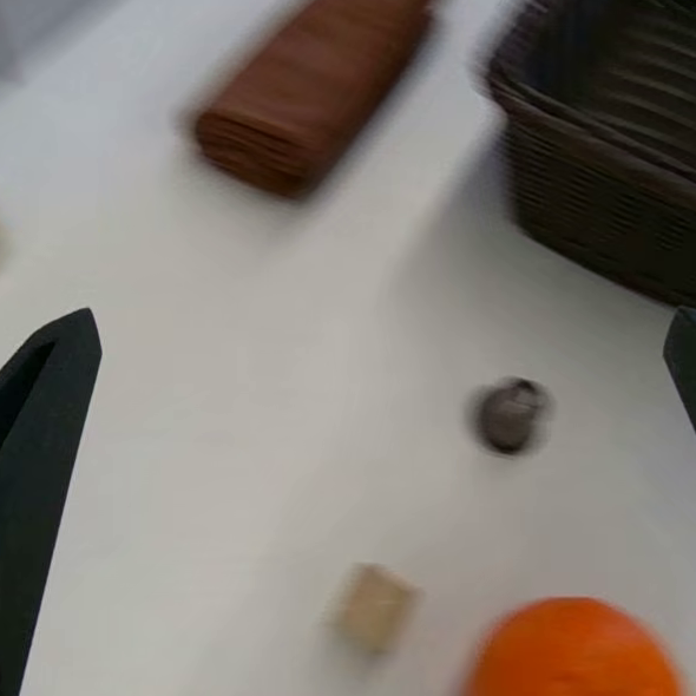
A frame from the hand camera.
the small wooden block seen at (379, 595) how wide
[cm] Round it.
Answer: ~3 cm.
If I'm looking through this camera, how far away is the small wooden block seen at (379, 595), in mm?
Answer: ~302 mm.
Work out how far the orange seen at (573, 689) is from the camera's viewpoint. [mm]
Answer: ~255 mm.
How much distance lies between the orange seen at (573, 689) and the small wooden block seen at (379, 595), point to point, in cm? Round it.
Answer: ~8 cm.
